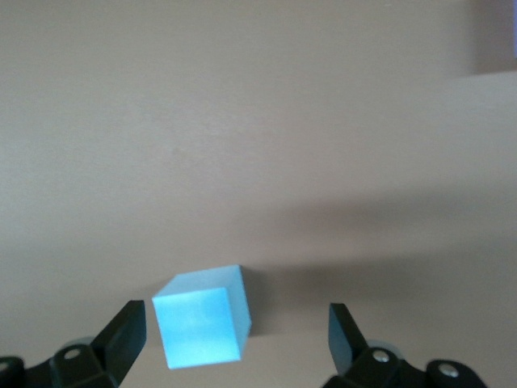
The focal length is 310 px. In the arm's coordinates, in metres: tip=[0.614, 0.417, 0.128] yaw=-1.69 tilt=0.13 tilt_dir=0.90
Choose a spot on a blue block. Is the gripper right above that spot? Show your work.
Blue block: at (202, 310)
Where the gripper would land: (262, 252)
Error right in the picture ≈ -0.036 m
Error up in the picture ≈ -0.024 m
Picture right, in the arm's axes = (cos(yaw), sin(yaw)) = (cos(-1.69), sin(-1.69)) = (-0.119, -0.993)
Picture up, in the arm's axes = (-sin(yaw), cos(yaw)) = (0.993, -0.119)
Move = error right * picture right + error up * picture up = -0.036 * (-0.119, -0.993) + (-0.024) * (0.993, -0.119) = (-0.020, 0.039) m
New position = tip + move = (0.614, 0.417) + (-0.020, 0.039) = (0.594, 0.456) m
Length of the move = sqrt((-0.020)^2 + 0.039^2) = 0.044 m
Lined up (within 0.02 m)? 0.044 >= 0.02, so no
